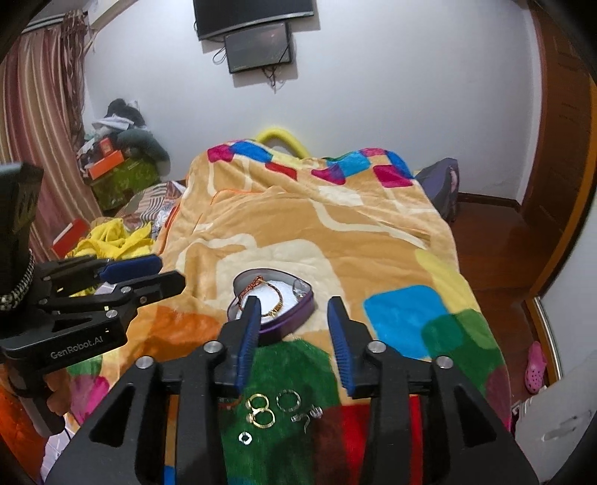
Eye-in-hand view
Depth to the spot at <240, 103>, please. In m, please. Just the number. 1.267
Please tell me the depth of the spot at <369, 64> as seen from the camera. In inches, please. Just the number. 38.6
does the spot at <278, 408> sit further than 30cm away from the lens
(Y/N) N.
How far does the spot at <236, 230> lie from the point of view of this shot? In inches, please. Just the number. 15.6
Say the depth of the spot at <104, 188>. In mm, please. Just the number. 1282
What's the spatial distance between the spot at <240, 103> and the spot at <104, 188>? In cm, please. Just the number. 119.2
